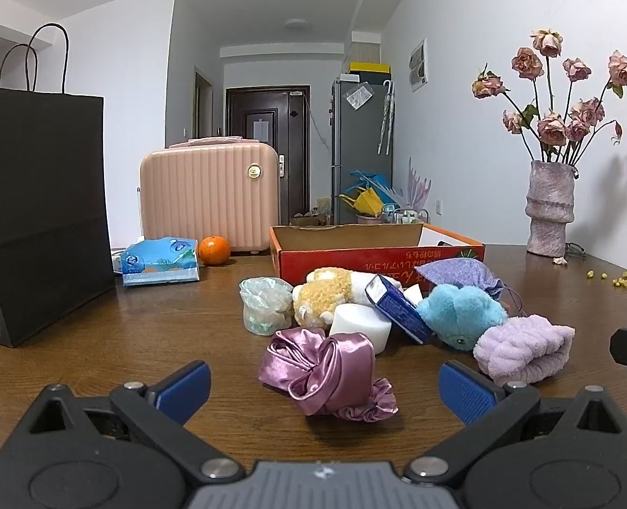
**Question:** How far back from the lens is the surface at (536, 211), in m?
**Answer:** 0.77

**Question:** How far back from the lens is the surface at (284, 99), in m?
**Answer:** 4.74

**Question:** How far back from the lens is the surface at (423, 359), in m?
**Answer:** 0.33

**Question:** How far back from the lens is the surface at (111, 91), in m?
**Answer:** 2.55

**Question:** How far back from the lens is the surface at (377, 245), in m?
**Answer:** 0.73

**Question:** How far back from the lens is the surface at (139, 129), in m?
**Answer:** 2.65

